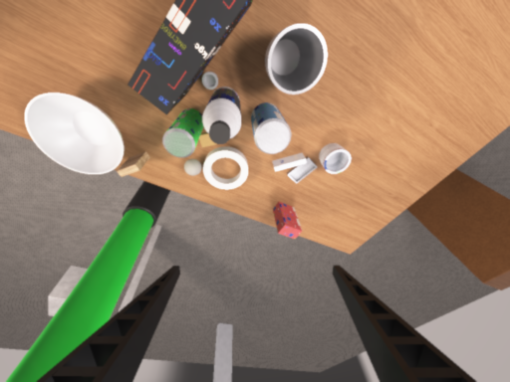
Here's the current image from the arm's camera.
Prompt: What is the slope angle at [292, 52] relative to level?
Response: About 1 deg

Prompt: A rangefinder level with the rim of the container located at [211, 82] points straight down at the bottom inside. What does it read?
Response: About 1.6 cm

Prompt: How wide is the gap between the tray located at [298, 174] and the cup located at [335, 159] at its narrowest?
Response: About 1.4 cm

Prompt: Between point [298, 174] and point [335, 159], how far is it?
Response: About 10.0 cm

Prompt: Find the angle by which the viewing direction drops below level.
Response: About 54 deg

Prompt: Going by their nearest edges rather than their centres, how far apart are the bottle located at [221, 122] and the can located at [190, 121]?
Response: About 2.6 cm

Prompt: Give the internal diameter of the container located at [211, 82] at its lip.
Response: About 2.2 cm

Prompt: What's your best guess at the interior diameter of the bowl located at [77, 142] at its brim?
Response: About 15.9 cm

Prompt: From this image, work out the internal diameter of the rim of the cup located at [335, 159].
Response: About 5.4 cm

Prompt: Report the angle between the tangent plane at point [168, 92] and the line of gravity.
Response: About 90 deg

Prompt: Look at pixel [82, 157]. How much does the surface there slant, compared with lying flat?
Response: About 49 deg

